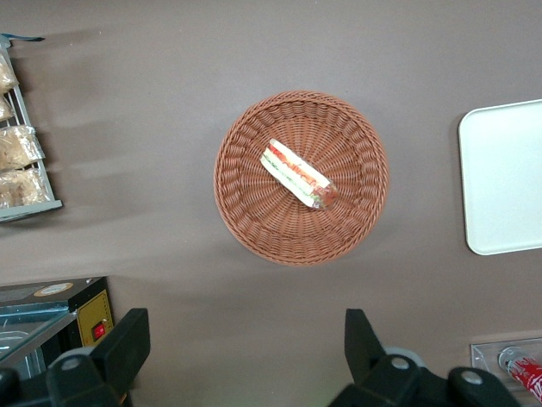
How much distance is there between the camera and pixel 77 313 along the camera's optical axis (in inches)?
21.63

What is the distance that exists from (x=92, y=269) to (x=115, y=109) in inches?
12.13

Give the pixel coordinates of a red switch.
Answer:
(99, 331)

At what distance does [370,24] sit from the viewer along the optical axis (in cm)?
57.3

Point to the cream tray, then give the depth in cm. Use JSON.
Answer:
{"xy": [509, 177], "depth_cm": 59.3}

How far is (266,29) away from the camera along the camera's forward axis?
58.2 centimetres

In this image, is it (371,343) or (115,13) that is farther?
(115,13)

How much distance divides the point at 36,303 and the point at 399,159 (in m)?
0.66

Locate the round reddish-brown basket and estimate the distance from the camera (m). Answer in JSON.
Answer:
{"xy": [247, 220], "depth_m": 0.608}

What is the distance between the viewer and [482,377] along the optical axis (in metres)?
0.09

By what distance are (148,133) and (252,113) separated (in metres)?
0.20

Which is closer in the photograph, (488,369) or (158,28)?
(158,28)

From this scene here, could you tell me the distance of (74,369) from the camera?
0.10 m

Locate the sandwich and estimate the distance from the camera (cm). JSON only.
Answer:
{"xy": [297, 176], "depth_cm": 51.9}

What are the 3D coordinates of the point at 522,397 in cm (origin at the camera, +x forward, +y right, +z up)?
(63.6, 48.6, -37.4)

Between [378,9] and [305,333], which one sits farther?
[305,333]

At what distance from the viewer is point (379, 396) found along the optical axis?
0.279 ft

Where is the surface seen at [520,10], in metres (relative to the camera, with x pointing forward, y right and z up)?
(0.560, 0.420, 0.323)

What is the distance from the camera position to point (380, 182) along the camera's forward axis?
55.2 cm

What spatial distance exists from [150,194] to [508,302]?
27.85 inches

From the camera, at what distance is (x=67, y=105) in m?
0.61
